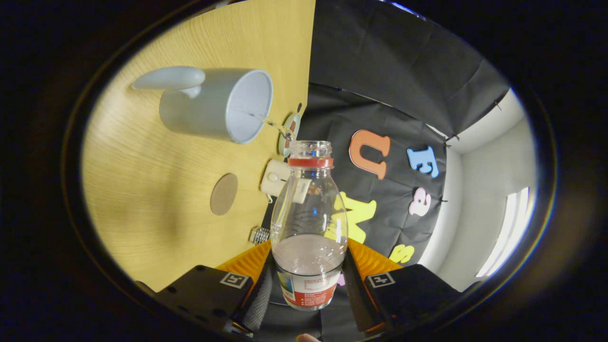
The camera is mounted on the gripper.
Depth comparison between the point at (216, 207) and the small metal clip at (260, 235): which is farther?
small metal clip at (260, 235)
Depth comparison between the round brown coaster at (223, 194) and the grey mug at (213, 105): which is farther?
round brown coaster
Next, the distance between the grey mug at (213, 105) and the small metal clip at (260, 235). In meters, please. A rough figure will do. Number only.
0.59
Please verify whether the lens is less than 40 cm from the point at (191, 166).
yes
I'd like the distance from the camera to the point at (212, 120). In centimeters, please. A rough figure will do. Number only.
8
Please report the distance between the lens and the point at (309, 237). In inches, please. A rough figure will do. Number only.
4
